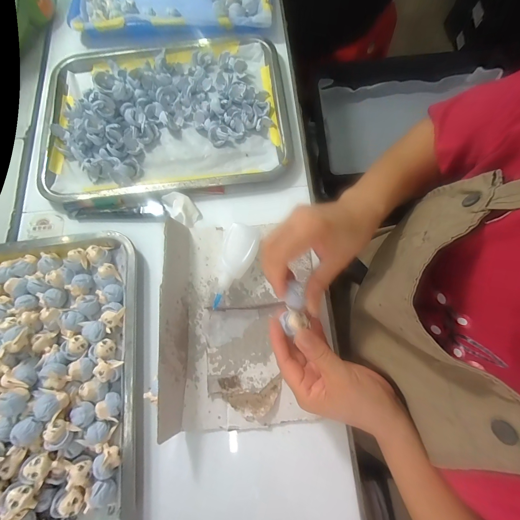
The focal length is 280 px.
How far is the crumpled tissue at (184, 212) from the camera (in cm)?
36.9
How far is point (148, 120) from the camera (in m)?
0.389
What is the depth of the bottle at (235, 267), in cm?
33.3
